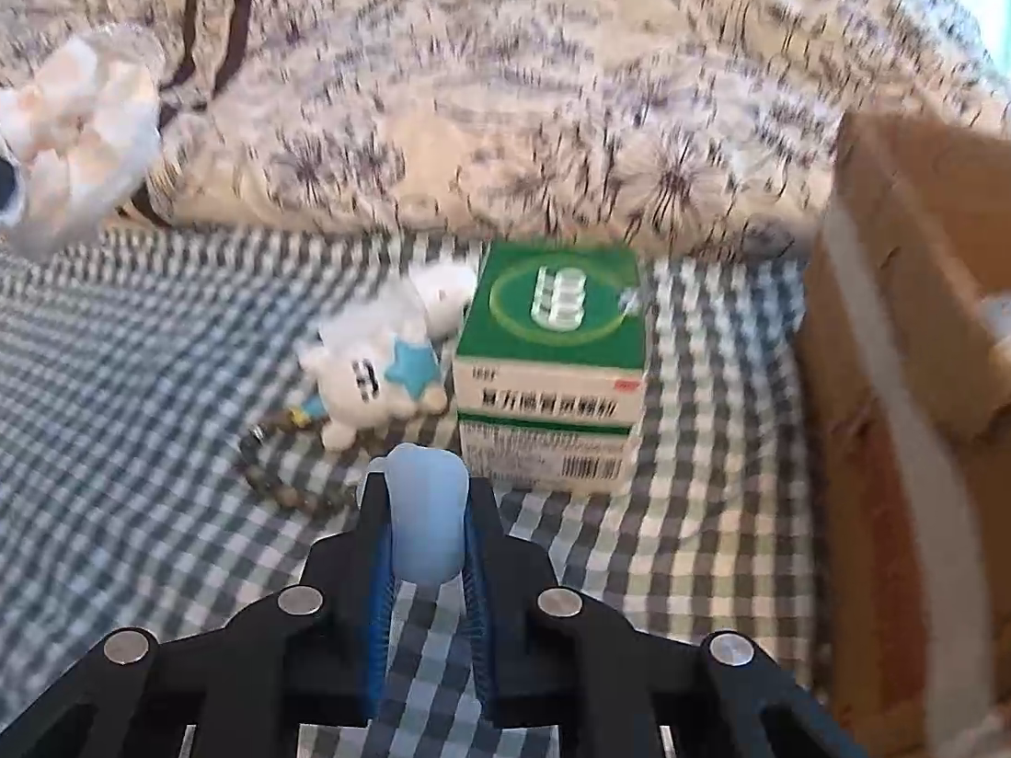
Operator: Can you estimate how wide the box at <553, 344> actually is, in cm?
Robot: approx. 7 centimeters
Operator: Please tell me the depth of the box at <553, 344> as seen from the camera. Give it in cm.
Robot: approx. 22 centimeters
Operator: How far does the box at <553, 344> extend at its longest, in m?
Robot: approx. 0.11 meters
